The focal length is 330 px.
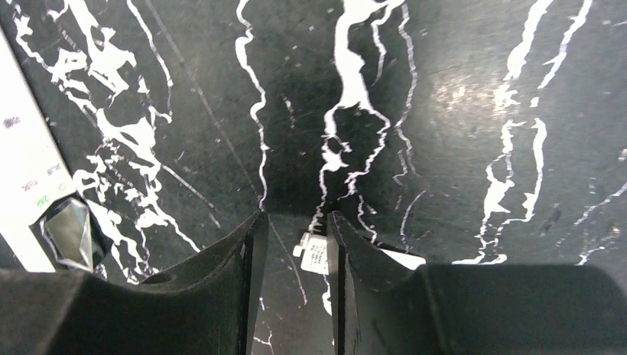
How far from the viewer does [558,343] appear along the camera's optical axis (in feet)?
0.098

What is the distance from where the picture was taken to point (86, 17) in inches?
4.81

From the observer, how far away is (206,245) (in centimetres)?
18.1

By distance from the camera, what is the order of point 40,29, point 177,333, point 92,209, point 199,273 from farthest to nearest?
point 92,209
point 40,29
point 199,273
point 177,333

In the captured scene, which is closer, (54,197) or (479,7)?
(479,7)

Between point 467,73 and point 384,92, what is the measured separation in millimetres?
27

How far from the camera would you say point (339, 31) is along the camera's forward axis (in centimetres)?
10.8

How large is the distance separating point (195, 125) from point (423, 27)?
0.095 m

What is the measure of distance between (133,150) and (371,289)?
13.8 cm

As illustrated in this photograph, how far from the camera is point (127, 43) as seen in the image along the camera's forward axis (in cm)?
12.5

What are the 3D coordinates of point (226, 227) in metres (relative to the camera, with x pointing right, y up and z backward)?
(-0.045, -0.026, -0.170)

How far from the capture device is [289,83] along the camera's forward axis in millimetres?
121

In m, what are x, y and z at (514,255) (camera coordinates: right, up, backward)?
(0.087, -0.034, -0.143)

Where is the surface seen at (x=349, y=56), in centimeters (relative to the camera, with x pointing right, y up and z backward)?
(1.2, 4.1, -11.1)

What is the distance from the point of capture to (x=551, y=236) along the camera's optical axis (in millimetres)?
134

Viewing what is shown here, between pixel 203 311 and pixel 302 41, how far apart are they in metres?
0.088

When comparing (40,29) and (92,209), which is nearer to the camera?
(40,29)

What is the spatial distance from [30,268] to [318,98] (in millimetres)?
183

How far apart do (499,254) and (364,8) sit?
4.57 inches

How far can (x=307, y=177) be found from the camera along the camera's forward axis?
143 millimetres

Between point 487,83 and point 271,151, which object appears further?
point 271,151

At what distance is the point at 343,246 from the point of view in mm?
98

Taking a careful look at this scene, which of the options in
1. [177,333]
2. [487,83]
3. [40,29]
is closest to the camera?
[177,333]
